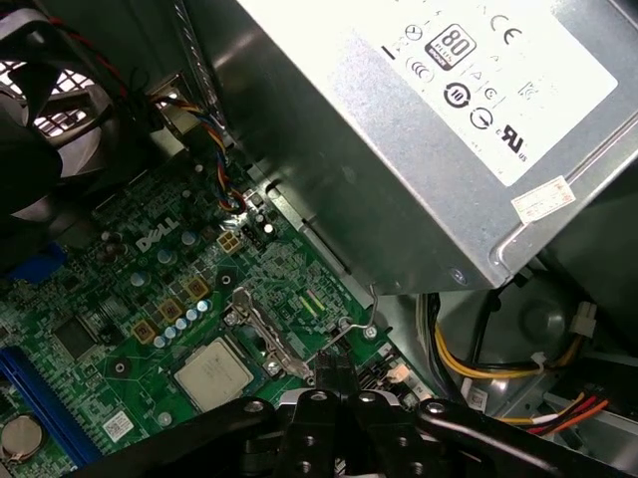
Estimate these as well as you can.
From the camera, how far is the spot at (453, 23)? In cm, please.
Approx. 10.0 cm.
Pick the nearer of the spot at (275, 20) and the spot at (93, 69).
The spot at (275, 20).
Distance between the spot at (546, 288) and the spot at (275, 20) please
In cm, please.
Approx. 23.4 cm.
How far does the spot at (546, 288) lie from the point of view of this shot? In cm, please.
Approx. 25.0 cm.
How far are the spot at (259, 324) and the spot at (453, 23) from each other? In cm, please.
Approx. 17.4 cm.
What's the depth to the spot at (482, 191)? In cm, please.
Approx. 9.4 cm.
